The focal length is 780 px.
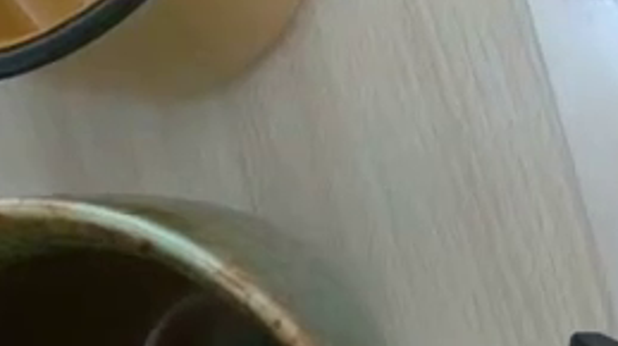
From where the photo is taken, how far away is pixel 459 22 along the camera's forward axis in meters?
0.21

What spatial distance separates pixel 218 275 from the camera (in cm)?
9.7

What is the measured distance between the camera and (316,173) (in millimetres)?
214

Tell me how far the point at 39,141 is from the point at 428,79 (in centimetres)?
12.8

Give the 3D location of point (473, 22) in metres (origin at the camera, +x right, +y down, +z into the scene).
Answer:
(0.044, -0.040, 0.208)

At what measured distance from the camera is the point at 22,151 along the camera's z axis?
0.26 meters

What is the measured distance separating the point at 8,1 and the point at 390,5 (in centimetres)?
10.6

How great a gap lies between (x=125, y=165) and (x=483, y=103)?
10.7 cm

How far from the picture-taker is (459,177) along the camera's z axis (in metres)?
0.21

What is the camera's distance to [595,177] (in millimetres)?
246

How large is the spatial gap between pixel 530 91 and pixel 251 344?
0.430 ft

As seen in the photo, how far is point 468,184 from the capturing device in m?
0.21

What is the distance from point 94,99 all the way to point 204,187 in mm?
48

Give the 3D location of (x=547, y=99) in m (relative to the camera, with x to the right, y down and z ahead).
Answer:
(0.063, -0.019, 0.204)

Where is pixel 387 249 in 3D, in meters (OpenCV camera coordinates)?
(0.021, 0.021, 0.209)

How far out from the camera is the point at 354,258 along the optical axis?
0.21 meters

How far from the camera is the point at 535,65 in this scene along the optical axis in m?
0.20

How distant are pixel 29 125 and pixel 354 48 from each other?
113 millimetres
